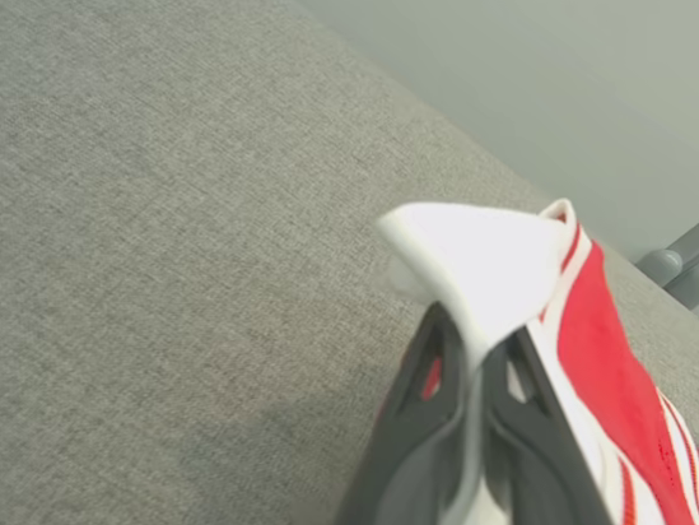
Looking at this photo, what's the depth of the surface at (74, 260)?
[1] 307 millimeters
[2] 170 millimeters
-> [2] 170 millimeters
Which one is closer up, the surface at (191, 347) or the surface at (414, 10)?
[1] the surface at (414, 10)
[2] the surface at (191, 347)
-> [2] the surface at (191, 347)
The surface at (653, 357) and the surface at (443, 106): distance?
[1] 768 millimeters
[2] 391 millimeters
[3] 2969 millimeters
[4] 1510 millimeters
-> [2] 391 millimeters
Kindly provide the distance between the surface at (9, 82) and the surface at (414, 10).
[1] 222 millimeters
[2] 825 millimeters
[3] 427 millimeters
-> [3] 427 millimeters
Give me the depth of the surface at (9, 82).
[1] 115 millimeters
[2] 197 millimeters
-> [2] 197 millimeters
